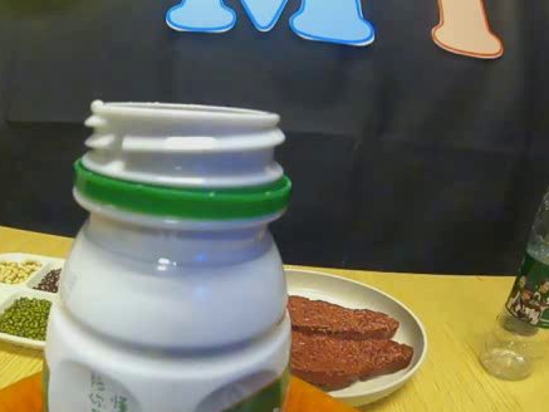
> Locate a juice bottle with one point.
(165, 342)
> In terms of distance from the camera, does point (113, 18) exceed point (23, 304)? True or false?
True.
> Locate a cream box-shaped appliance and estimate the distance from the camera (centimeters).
Not found.
